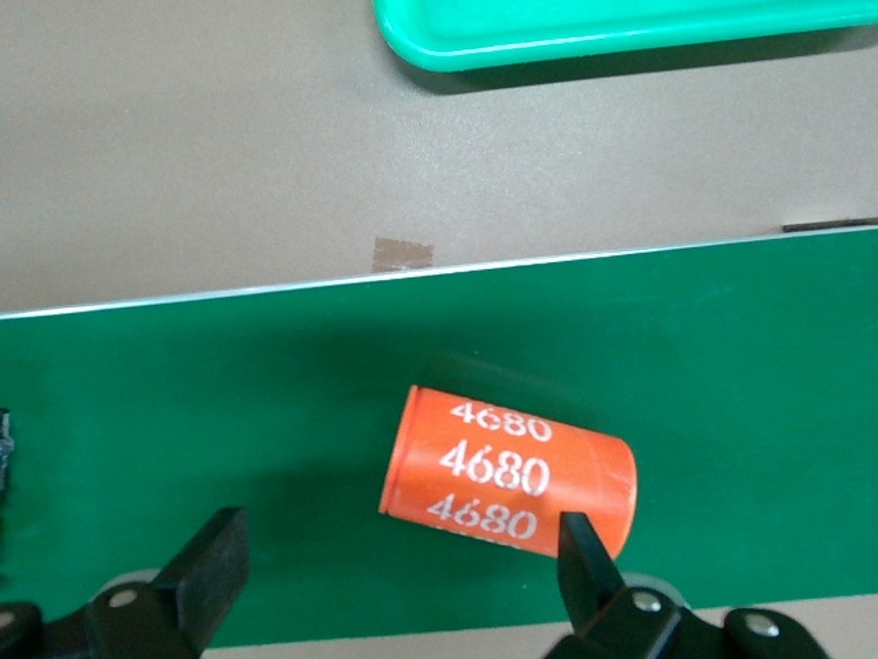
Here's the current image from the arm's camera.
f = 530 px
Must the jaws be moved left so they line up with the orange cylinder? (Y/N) N
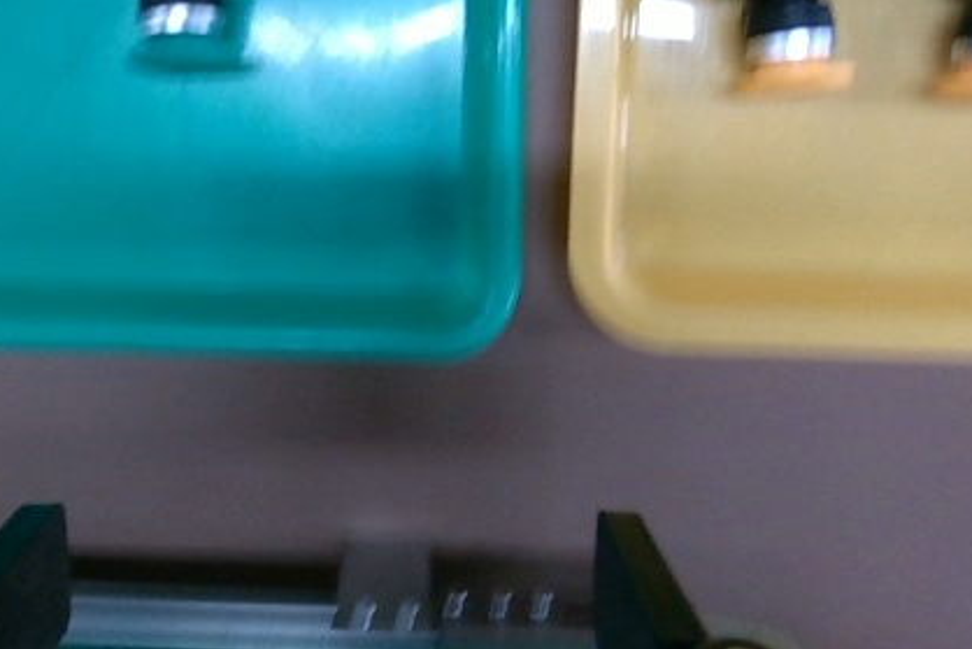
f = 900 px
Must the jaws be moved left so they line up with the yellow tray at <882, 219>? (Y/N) N
